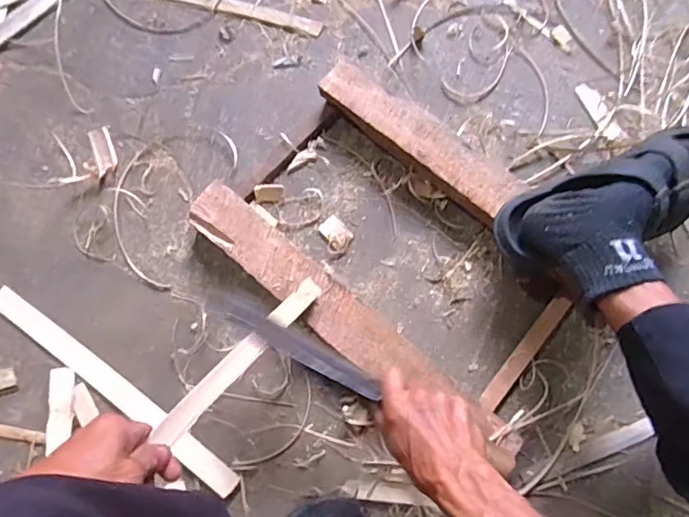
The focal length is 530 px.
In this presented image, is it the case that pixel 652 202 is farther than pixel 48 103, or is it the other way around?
pixel 48 103

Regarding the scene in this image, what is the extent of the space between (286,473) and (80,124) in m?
0.500

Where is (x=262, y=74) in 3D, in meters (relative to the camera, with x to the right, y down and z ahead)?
(-0.105, -0.240, 0.708)

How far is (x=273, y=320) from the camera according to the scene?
52.1 cm

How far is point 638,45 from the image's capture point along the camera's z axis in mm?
656

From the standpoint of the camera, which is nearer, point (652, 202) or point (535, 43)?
point (652, 202)

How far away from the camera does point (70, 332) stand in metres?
0.632

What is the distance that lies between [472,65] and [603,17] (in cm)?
18.8

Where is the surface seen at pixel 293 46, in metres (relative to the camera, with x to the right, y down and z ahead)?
(-0.066, -0.279, 0.712)

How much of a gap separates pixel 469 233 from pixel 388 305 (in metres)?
0.127

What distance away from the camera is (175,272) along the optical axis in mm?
640

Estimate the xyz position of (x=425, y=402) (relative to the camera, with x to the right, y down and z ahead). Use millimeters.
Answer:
(67, 119, 434)

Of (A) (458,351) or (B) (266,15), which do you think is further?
(B) (266,15)

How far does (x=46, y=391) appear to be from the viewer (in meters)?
0.613

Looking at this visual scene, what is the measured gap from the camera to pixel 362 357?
546 mm

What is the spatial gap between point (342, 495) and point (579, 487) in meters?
0.246

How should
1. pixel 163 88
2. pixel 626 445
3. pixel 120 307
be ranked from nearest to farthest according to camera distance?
pixel 626 445
pixel 120 307
pixel 163 88

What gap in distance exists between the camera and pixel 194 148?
0.685 m

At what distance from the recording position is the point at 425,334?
59.3 centimetres

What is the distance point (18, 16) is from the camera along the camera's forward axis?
0.758 meters

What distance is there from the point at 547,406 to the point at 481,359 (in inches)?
3.31

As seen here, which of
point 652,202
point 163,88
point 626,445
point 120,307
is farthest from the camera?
point 163,88

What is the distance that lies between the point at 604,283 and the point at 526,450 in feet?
0.699
